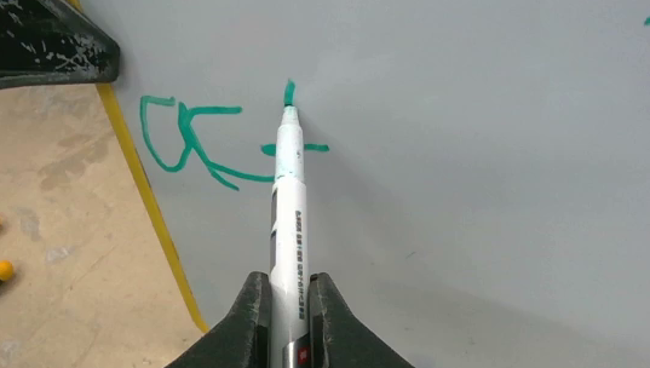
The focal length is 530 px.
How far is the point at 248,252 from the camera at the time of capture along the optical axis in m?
0.223

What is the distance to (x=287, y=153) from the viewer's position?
154mm

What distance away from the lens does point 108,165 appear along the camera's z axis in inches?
15.22

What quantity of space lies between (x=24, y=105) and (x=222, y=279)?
30.0cm

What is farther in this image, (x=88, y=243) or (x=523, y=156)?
(x=88, y=243)

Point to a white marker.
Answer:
(288, 197)

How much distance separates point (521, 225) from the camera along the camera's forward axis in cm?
17.8

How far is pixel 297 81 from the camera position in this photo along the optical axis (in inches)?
6.49

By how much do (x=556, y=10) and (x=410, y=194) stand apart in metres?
0.071

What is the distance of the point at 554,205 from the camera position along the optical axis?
0.170m

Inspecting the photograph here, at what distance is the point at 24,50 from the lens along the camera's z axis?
0.156 metres

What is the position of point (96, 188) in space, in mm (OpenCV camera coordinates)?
(-168, 3, 377)

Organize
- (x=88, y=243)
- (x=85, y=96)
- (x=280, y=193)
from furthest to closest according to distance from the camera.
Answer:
(x=85, y=96)
(x=88, y=243)
(x=280, y=193)

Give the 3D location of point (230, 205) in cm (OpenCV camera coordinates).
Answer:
(-3.8, 0.9, 20.8)

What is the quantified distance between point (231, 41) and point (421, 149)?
2.65 inches

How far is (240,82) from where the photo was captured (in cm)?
17.0

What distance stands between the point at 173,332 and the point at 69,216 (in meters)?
0.127

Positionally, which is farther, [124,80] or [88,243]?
[88,243]
